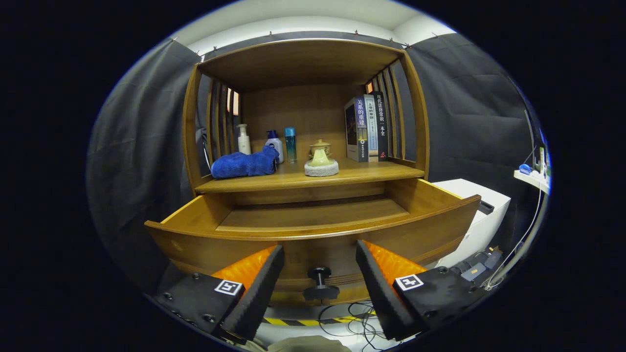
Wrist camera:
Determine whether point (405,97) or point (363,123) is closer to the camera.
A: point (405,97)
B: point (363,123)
B
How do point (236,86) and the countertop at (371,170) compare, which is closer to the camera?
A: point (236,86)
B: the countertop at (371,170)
B
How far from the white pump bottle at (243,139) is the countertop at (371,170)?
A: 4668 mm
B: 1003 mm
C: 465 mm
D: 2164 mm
C
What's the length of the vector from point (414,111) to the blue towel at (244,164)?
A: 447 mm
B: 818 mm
A
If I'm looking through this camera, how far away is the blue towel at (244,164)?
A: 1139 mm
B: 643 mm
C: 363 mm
C
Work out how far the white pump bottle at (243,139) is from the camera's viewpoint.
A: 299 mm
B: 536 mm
B
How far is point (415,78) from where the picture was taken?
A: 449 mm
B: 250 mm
B
